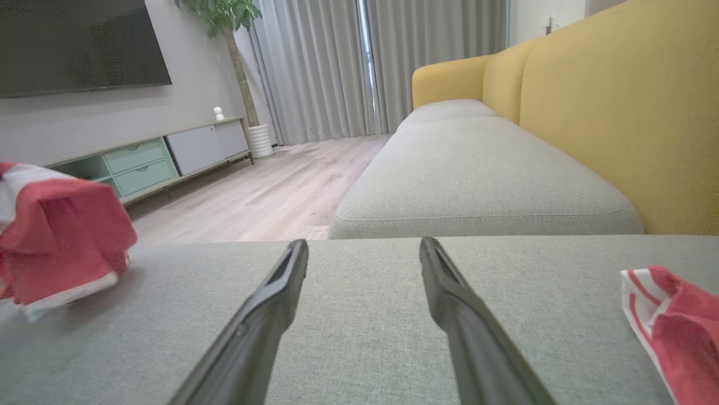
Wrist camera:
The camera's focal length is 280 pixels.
Which of these two is further from the camera: the point at (186, 93), the point at (386, 26)? Return JSON.
Answer:
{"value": "point at (386, 26)"}
What's the distance between the point at (386, 26) and the point at (526, 110) in feet? Return JSON.
Answer:
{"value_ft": 8.5}
Which has the larger distance to the camera, the point at (535, 64) or the point at (223, 279)? Return JSON.
Answer:
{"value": "point at (535, 64)"}
What's the distance from my viewpoint to the point at (245, 157) in feet? Return JSON.
Answer:
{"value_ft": 10.7}
Guess how far the point at (526, 110) is from the lens. Answer in feet. Return JSON.
Answer:
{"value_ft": 3.8}
Give me the depth of the point at (281, 205). Answer in feet. Return JSON.
Answer:
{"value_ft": 5.6}
Say how far the point at (245, 157) is from the point at (535, 64). Answer in feet. Return JSON.
Answer:
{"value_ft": 9.9}
